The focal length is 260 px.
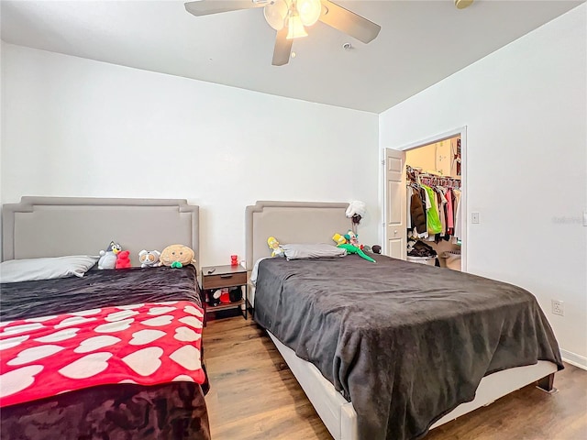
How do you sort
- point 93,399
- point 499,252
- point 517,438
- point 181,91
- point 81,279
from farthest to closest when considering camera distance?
point 181,91
point 499,252
point 81,279
point 517,438
point 93,399

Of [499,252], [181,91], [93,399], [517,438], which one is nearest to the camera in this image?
[93,399]

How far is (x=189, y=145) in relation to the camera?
2984 mm

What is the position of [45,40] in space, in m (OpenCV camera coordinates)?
(-2.20, -1.59, 2.33)

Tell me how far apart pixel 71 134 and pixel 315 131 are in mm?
2690

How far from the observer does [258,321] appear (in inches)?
98.7

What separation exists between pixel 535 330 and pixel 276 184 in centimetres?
269

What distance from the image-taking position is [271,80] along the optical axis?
2.97m

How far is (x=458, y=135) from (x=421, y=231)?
1588 millimetres

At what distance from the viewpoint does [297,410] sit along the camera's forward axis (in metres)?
1.54

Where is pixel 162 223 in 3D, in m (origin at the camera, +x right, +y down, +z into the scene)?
(-1.38, 0.03, 2.77)

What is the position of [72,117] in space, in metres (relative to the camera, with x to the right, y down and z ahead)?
(-2.17, -1.01, 2.58)

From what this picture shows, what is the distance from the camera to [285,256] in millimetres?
2887

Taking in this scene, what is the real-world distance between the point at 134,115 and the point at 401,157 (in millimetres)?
3335

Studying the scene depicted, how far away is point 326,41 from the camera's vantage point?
7.59 ft

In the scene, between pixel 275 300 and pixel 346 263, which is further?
pixel 346 263

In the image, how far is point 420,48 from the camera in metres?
2.41

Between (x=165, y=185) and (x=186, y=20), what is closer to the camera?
(x=186, y=20)

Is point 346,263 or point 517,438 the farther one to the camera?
point 346,263

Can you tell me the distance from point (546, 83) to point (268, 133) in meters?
2.66

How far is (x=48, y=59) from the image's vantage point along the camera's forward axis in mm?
2502

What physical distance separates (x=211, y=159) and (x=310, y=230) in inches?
58.9

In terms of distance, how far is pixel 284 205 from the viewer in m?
3.30
